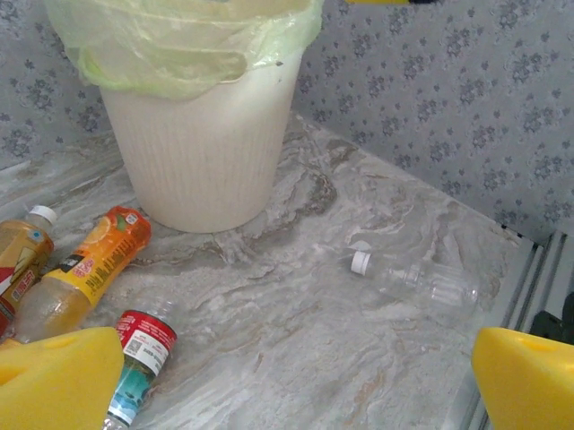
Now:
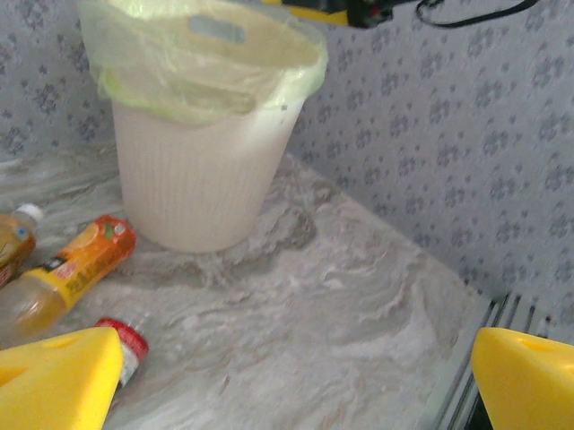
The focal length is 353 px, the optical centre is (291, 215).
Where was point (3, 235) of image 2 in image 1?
[18, 240]
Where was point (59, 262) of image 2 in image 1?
[76, 260]
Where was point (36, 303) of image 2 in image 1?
[60, 302]
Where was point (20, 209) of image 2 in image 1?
[32, 211]
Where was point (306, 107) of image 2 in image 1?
[310, 62]
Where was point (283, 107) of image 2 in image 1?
[279, 63]
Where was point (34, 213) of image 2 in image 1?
[47, 214]
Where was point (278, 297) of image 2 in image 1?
[303, 267]
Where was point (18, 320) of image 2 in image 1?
[45, 322]
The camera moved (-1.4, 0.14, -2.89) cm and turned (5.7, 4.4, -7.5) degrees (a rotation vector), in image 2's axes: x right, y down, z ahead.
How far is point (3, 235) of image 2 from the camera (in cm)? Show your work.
In image 1: (18, 240)
Lens distortion: small
With the camera's turn undone = (18, 240) rotated by (-5.7, -4.4, 7.5) degrees = (-34, 238)
Shift in x = -34 - 3 = -37 px
Pixels from centre = -34 - 291 = -325 px
Depth = (focal length * move right - pixels from centre * move ahead) / shift = (353 * (-1.4) - (-325) * (-2.89)) / (-37) = (-494.2 - 939.25) / (-37) = -1433.45 / (-37) = 38.7 cm
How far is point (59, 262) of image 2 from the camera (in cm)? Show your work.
In image 1: (76, 260)
Lens distortion: small
With the camera's turn undone = (76, 260) rotated by (-5.7, -4.4, 7.5) degrees = (27, 267)
Shift in x = 27 - 59 = -32 px
Pixels from centre = 27 - 291 = -264 px
Depth = (focal length * move right - pixels from centre * move ahead) / shift = (353 * (-1.4) - (-264) * (-2.89)) / (-32) = (-494.2 - 762.96) / (-32) = -1257.16 / (-32) = 39.3 cm
